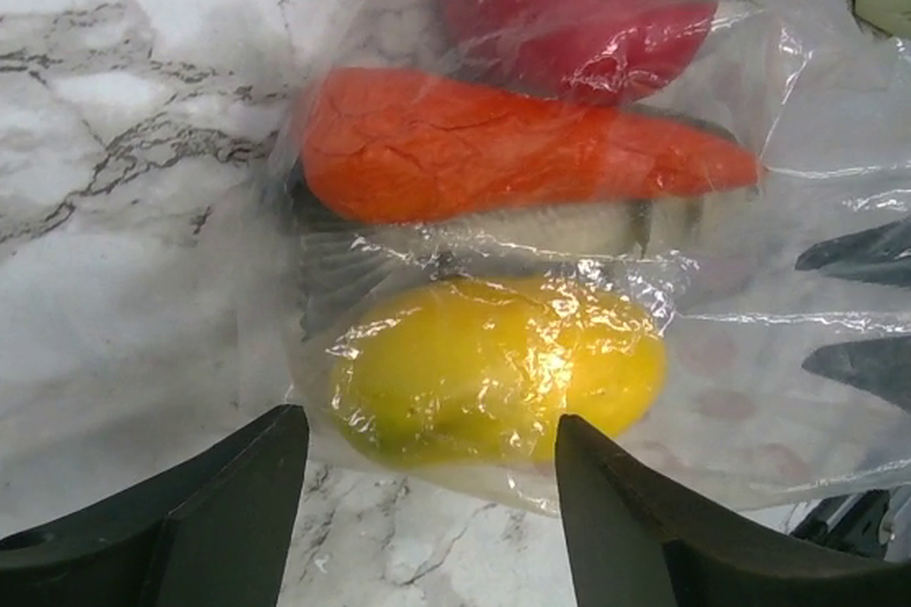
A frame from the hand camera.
Suppose the orange carrot gets packed so it sits right over the red tomato at x=632, y=26. In the photo, does the orange carrot move right or left?
Right.
Suppose someone mistakenly exchanged the positions of the orange carrot and the red tomato at x=632, y=26. Would the red tomato at x=632, y=26 end up on the right or left of the orange carrot from this camera's view?
Left.
